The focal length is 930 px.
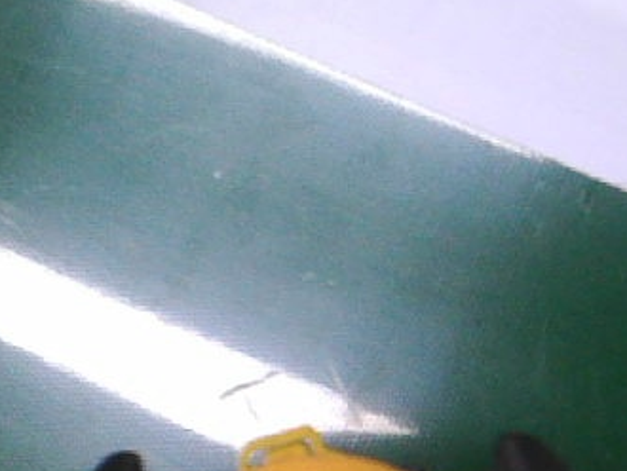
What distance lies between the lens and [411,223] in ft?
0.55

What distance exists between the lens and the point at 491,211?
168mm

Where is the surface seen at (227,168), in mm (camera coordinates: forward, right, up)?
(175, -16, 13)

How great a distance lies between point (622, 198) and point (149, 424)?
0.306ft

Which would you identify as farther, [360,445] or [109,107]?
[109,107]

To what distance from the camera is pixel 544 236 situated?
16.6 cm

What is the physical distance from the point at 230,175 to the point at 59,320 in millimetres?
41

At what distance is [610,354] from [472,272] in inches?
1.08

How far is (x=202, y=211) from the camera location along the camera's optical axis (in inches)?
6.80

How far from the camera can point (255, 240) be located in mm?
170

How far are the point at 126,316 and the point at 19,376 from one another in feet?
0.07

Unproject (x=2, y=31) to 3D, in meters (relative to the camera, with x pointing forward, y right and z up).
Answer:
(0.186, -0.061, 0.040)

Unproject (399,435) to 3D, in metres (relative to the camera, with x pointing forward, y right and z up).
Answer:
(0.159, 0.015, -0.035)

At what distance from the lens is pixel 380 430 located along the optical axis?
160mm

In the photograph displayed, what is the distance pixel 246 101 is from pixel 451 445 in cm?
7.4

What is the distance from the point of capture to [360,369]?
163mm

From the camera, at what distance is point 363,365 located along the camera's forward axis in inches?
6.41

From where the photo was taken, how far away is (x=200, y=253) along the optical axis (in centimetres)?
17.1

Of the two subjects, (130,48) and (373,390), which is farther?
(130,48)

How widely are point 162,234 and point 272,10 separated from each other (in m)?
0.11
